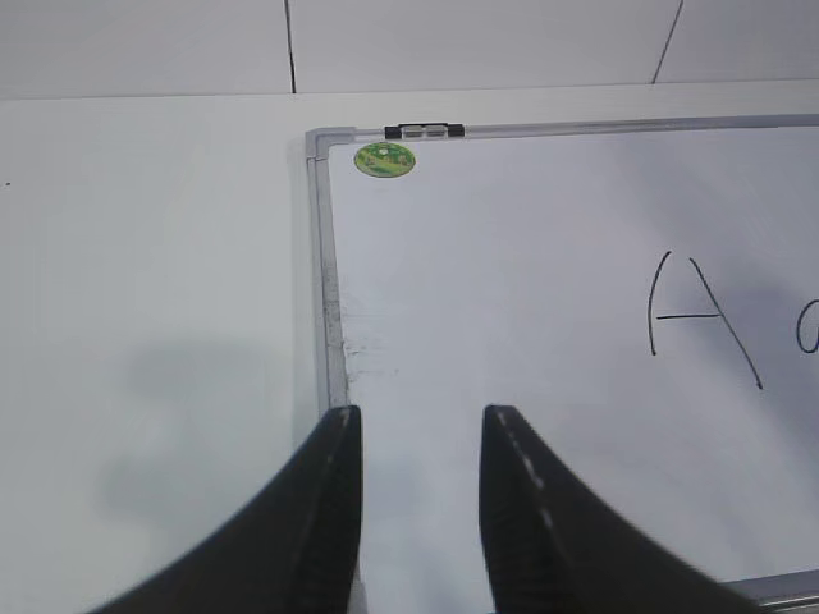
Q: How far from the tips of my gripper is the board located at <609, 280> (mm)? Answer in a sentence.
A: The gap from the gripper tips to the board located at <609, 280> is around 385 millimetres.
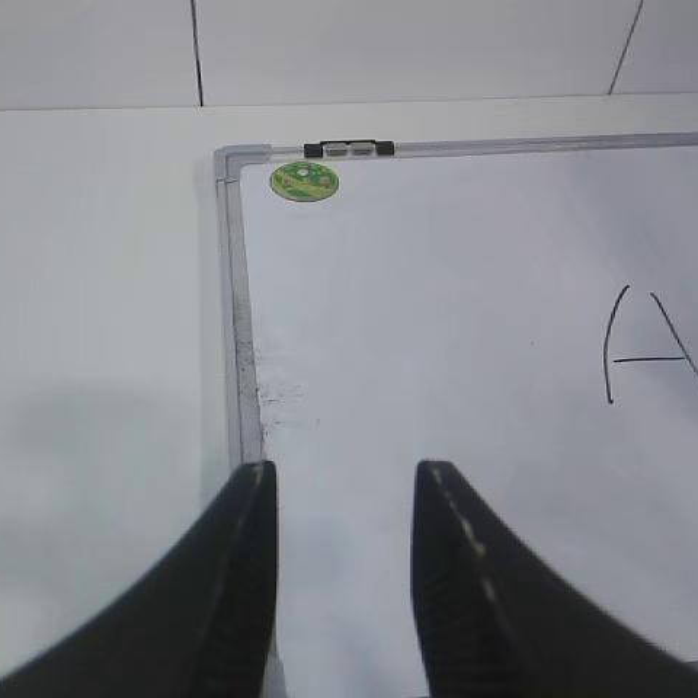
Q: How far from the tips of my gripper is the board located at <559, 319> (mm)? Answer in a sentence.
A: The gap from the gripper tips to the board located at <559, 319> is around 385 millimetres.
